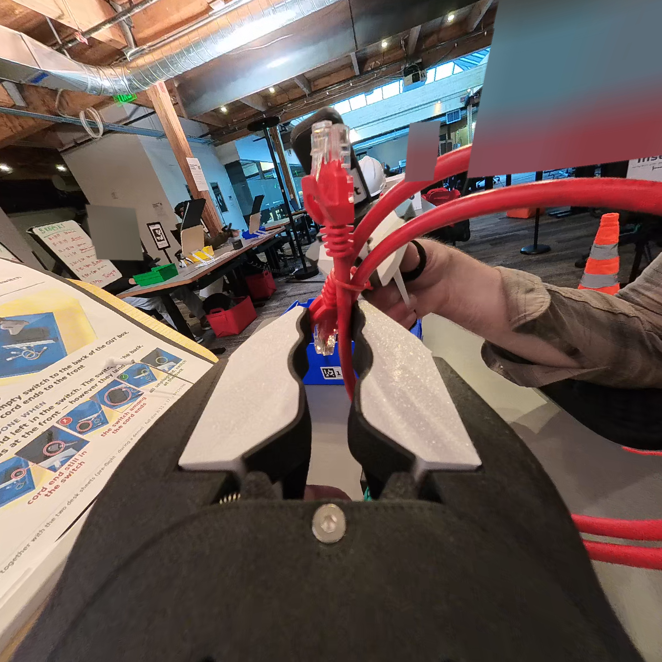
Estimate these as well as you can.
Q: Tell me which of the spot at (x=573, y=297) and the spot at (x=276, y=324) is more distant from the lens.
A: spot at (x=573, y=297)
Q: In the actual world, the spot at (x=21, y=111) is how far from the spot at (x=534, y=240) (centimetres)? Leave out the unit.
A: 626.8
Q: how far away is the spot at (x=573, y=297) from the spot at (x=588, y=524)
(Unit: centimetres) Leave out the unit.
A: 26.6
Q: Checking: how far is the spot at (x=21, y=111) from my camera right now (centimetres)? Leave out the unit.
A: 340.9
Q: Please determine whether the spot at (x=534, y=240) is closer to the camera than the spot at (x=588, y=524).
A: no
Q: Who's farther from the camera here, the spot at (x=614, y=581) or the spot at (x=178, y=284)?
A: spot at (x=178, y=284)
